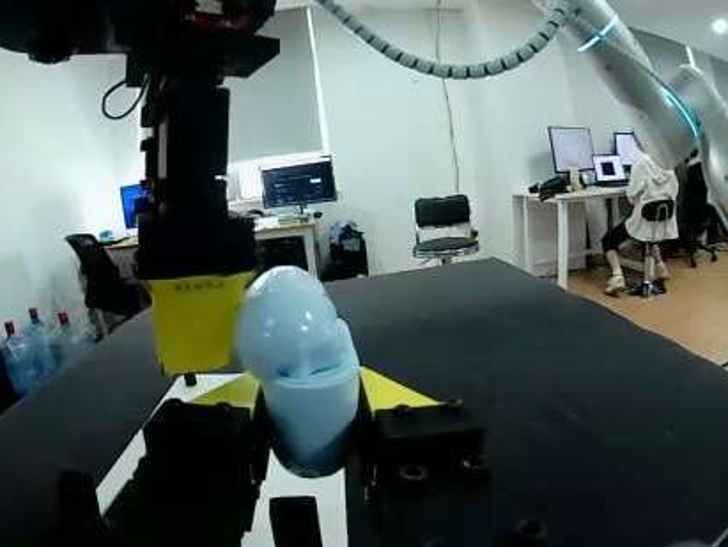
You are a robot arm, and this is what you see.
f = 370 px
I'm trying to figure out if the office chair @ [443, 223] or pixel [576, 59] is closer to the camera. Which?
the office chair @ [443, 223]
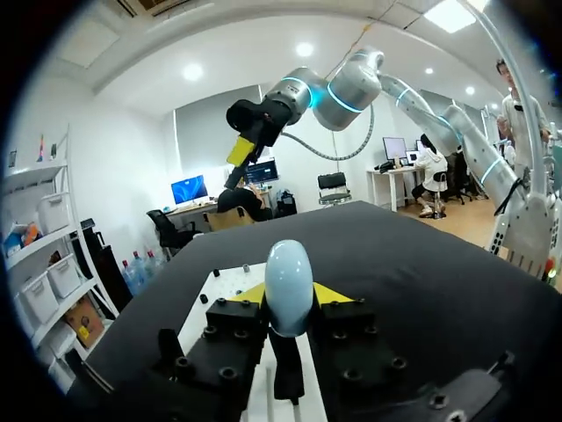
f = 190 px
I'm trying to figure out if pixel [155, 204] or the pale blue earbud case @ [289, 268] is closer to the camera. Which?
the pale blue earbud case @ [289, 268]
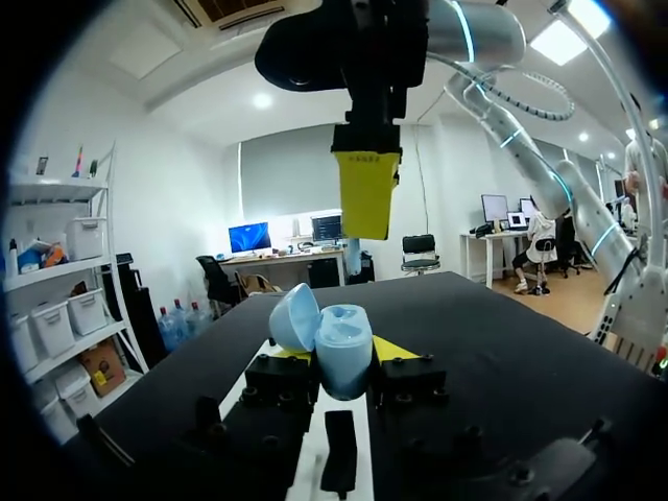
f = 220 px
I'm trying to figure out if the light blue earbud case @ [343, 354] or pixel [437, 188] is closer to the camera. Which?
the light blue earbud case @ [343, 354]
